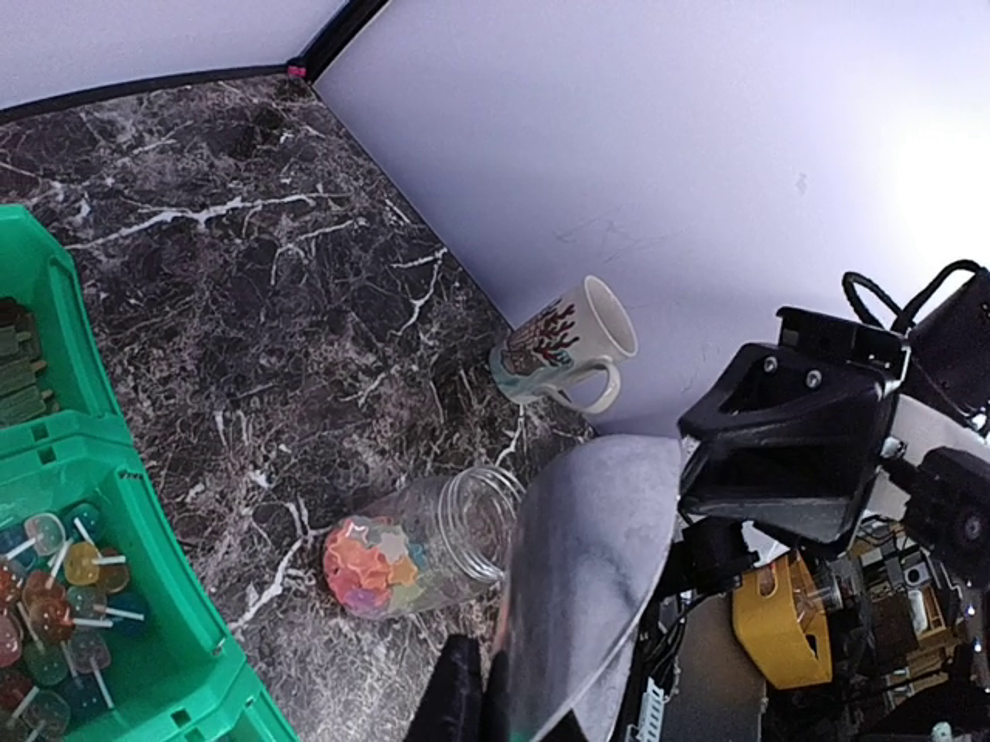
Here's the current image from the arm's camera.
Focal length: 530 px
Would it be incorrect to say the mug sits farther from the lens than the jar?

no

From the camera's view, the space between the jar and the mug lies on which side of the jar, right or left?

right

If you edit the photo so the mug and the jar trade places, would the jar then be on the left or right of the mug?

right

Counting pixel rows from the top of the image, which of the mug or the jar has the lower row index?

the mug

